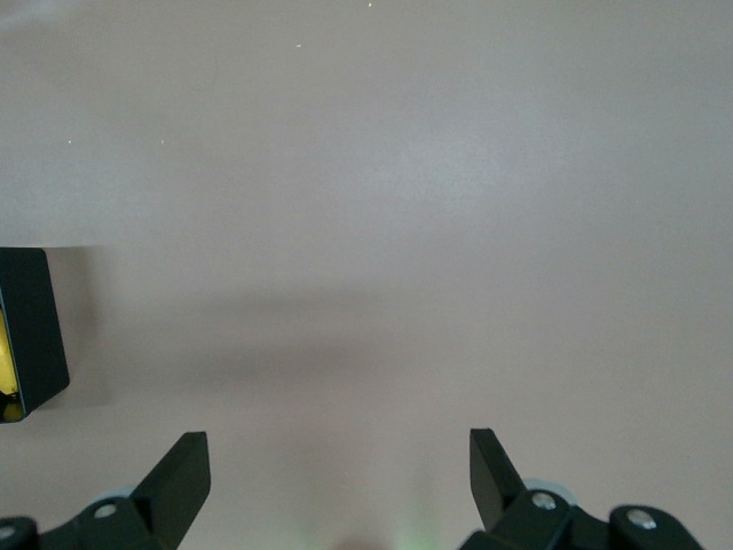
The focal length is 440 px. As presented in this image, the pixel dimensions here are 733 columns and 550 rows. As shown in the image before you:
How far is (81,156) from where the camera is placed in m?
0.649

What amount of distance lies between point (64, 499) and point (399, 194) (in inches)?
28.89

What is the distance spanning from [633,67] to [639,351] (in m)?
0.406

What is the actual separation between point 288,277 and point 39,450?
50.3 centimetres

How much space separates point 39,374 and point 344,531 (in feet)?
1.684

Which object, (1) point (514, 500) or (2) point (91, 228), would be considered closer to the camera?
(1) point (514, 500)

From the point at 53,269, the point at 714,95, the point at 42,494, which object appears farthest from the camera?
the point at 42,494

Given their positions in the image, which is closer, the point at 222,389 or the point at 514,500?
the point at 514,500

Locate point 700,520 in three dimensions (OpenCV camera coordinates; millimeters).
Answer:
(518, 382, 689)

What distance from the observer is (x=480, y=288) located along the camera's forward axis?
654 mm

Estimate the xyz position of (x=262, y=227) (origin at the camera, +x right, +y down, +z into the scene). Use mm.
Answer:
(-157, -73, 653)

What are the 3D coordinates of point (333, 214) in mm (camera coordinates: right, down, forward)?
(-52, -90, 647)

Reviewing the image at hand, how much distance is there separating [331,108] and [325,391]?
1.376 ft

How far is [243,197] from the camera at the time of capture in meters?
0.648

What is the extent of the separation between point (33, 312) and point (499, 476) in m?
0.710

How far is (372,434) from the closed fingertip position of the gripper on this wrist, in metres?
0.558

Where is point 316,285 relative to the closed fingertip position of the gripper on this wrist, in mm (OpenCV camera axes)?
(-68, -46, 498)

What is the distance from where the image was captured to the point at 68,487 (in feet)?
2.363

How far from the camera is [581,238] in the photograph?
0.639m

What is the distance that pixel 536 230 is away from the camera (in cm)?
64.0

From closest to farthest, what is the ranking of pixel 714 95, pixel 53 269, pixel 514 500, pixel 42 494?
pixel 514 500 → pixel 714 95 → pixel 53 269 → pixel 42 494

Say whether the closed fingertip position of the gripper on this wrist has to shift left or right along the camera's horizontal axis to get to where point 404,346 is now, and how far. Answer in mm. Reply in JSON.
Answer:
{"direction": "right", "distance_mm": 64}

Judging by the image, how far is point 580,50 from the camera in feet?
1.987

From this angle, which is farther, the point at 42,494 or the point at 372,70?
the point at 42,494

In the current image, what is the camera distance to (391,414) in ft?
2.245

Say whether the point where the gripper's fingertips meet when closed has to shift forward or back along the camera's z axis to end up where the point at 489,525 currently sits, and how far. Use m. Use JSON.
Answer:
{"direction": "back", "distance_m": 0.075}

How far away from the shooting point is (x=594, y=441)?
0.678 metres
